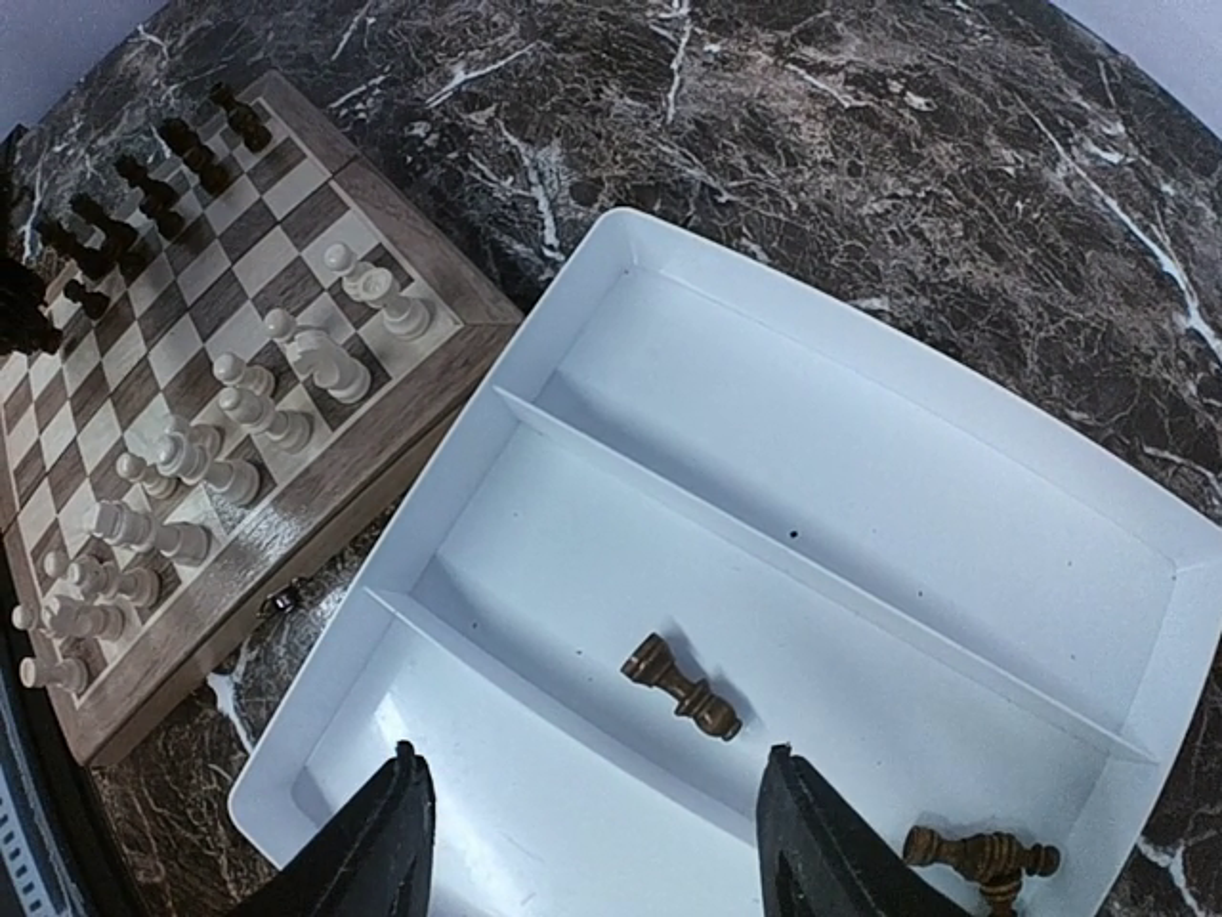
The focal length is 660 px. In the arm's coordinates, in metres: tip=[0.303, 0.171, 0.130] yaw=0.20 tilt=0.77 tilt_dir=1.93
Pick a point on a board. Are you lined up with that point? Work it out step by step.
Board: at (96, 402)
Going straight down, the gripper lands at: (651, 726)
Gap right in the image ≈ -0.274 m
Gap up in the image ≈ 0.132 m
Image right, in the arm's axes = (cos(yaw), sin(yaw)) = (cos(0.20), sin(0.20)) = (0.980, 0.199)
Image up, in the arm's axes = (-sin(yaw), cos(yaw)) = (-0.199, 0.980)
Move = gap right * image right + gap up * image up = -0.274 * (0.980, 0.199) + 0.132 * (-0.199, 0.980) = (-0.295, 0.075) m
Goal = tip + move = (0.303, 0.171) + (-0.295, 0.075) = (0.008, 0.246) m
Distance to move = sqrt((-0.295)^2 + 0.075^2) = 0.304 m
Lined up (within 0.02 m)? 0.304 >= 0.02, so no
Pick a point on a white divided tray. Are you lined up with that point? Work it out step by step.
White divided tray: at (930, 593)
Going straight down, the gripper lands at: (651, 726)
Gap right in the image ≈ 0.097 m
Gap up in the image ≈ 0.040 m
Image right, in the arm's axes = (cos(yaw), sin(yaw)) = (cos(0.20), sin(0.20)) = (0.980, 0.199)
Image up, in the arm's axes = (-sin(yaw), cos(yaw)) = (-0.199, 0.980)
Move = gap right * image right + gap up * image up = 0.097 * (0.980, 0.199) + 0.040 * (-0.199, 0.980) = (0.087, 0.059) m
Goal = tip + move = (0.303, 0.171) + (0.087, 0.059) = (0.390, 0.230) m
Distance to move = sqrt(0.087^2 + 0.059^2) = 0.105 m
Lined up (within 0.02 m)? 0.105 >= 0.02, so no
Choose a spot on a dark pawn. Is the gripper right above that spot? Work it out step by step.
Dark pawn: at (243, 119)
Going straight down, the gripper lands at: (651, 726)
Gap right in the image ≈ -0.208 m
Gap up in the image ≈ 0.288 m
Image right, in the arm's axes = (cos(yaw), sin(yaw)) = (cos(0.20), sin(0.20)) = (0.980, 0.199)
Image up, in the arm's axes = (-sin(yaw), cos(yaw)) = (-0.199, 0.980)
Move = gap right * image right + gap up * image up = -0.208 * (0.980, 0.199) + 0.288 * (-0.199, 0.980) = (-0.261, 0.241) m
Goal = tip + move = (0.303, 0.171) + (-0.261, 0.241) = (0.042, 0.412) m
Distance to move = sqrt((-0.261)^2 + 0.241^2) = 0.355 m
Lined up (within 0.02 m)? 0.355 >= 0.02, so no
